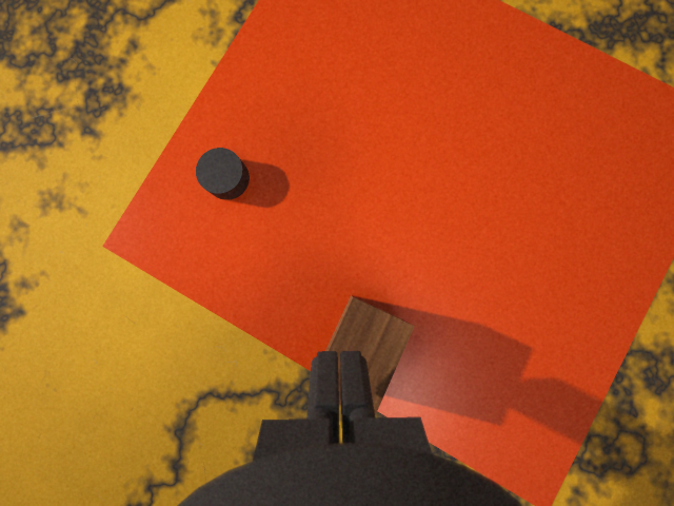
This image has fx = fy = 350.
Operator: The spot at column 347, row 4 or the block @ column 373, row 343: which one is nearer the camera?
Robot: Of the spot at column 347, row 4 and the block @ column 373, row 343, the lower depth value goes to the block @ column 373, row 343.
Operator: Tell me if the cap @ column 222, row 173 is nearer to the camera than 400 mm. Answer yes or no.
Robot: Yes.
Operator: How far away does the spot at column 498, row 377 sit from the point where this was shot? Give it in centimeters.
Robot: The camera is separated from the spot at column 498, row 377 by 18.2 cm.
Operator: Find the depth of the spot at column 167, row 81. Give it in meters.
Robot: In camera coordinates, the spot at column 167, row 81 has a depth of 0.201 m.
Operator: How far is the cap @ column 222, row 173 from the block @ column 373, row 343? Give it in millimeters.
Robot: From the cap @ column 222, row 173 to the block @ column 373, row 343 it is 114 mm.
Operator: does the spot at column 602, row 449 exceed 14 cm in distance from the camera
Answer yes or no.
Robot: Yes.
